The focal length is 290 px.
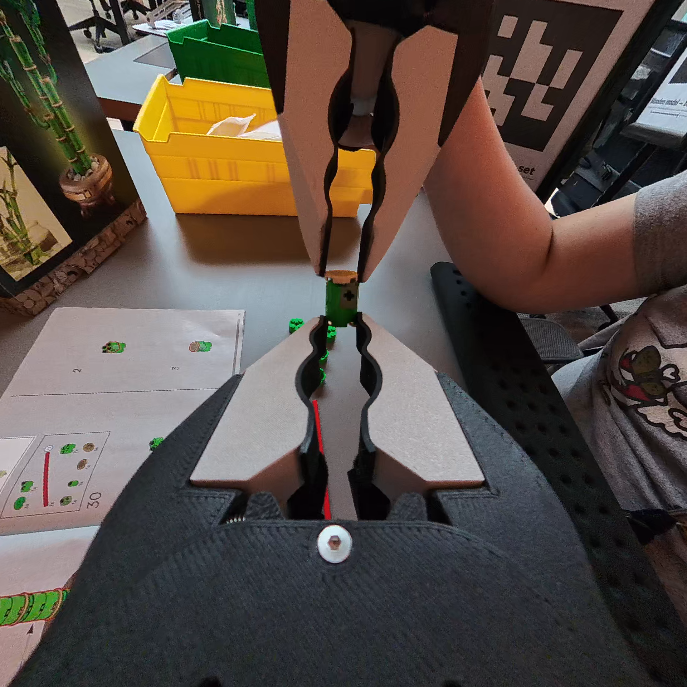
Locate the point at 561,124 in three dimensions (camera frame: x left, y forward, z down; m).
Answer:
(-0.328, 0.434, -0.330)

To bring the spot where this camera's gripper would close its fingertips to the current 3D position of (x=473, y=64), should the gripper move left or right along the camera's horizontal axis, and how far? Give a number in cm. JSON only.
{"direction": "right", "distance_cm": 5.3}

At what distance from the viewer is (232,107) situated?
1.532ft

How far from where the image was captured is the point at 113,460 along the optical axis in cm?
20.9

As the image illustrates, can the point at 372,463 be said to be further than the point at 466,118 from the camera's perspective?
No

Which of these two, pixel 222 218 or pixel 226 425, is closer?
pixel 226 425

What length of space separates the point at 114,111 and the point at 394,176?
2.450 feet

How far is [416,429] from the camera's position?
0.076 meters

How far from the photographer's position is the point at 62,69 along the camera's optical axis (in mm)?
252

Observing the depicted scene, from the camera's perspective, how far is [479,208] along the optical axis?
0.266 m

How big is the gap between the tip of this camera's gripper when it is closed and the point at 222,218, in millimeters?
354

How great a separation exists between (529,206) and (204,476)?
0.337m

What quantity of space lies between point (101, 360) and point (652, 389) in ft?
1.623

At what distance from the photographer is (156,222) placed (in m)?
0.384

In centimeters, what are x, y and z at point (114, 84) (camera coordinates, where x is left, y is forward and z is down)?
(47.2, 59.5, -53.5)

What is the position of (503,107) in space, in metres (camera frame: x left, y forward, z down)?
(-0.251, 0.450, -0.369)

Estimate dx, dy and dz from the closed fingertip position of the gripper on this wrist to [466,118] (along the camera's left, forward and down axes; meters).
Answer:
(-0.096, 0.072, -0.161)

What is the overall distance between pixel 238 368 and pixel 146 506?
0.223m

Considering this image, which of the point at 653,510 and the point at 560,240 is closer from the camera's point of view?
the point at 653,510

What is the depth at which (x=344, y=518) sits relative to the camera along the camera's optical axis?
21.4 cm

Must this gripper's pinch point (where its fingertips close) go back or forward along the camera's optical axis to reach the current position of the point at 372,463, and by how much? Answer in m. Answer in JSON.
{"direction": "back", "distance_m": 0.081}

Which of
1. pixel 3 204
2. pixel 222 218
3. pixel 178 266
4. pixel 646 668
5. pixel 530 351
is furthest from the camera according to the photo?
pixel 222 218

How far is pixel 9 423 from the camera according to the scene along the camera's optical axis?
8.46 inches

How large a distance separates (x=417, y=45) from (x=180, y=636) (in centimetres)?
18.3

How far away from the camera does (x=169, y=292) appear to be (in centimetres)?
31.6

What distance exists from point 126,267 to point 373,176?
32.6cm

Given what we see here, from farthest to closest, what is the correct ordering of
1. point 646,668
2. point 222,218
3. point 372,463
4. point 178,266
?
point 222,218
point 178,266
point 646,668
point 372,463
